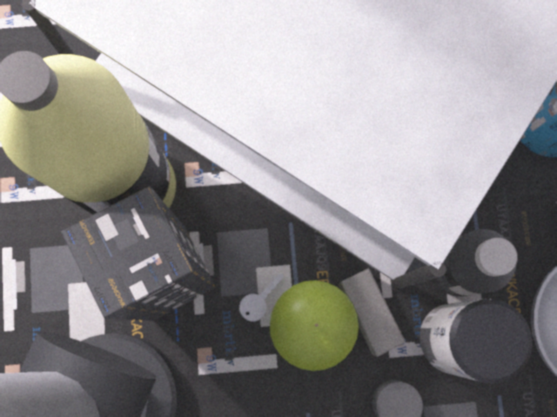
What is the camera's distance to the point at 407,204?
52.7 centimetres

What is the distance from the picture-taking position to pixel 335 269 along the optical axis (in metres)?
0.691

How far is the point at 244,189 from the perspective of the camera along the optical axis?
703mm

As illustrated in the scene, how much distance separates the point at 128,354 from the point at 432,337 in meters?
0.271

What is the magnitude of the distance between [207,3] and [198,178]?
7.96 inches

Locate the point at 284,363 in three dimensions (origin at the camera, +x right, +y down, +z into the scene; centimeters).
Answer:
(0.5, 14.7, 67.6)

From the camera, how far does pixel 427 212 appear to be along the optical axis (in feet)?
1.725

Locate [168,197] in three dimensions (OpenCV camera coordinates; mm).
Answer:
(-104, -10, 676)

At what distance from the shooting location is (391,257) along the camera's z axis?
685 mm

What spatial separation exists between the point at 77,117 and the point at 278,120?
16.1 cm

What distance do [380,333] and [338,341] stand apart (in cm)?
5.7

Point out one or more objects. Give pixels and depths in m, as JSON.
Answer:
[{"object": "box", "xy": [137, 259], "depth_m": 0.485}]

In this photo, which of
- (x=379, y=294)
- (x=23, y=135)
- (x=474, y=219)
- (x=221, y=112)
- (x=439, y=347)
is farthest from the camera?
(x=474, y=219)

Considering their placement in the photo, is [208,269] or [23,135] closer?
[23,135]

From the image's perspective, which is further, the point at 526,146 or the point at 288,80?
the point at 526,146

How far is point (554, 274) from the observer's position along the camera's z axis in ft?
2.174

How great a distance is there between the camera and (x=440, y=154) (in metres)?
0.533

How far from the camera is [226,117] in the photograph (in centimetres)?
53.6
